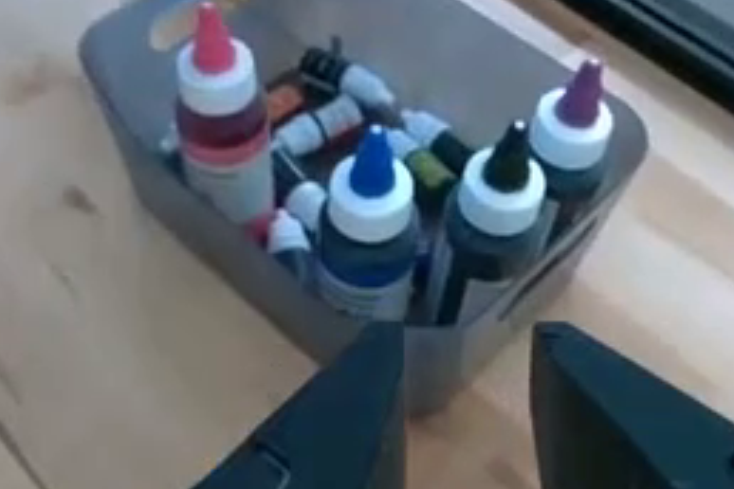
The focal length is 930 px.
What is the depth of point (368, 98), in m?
0.44
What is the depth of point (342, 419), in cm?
7.9
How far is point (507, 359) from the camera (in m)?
0.38
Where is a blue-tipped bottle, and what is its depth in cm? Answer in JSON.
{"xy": [362, 257], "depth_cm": 30.9}
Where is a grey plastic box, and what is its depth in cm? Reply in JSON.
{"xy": [456, 66], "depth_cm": 40.7}
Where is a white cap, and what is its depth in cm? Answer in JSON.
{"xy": [564, 146], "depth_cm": 32.1}
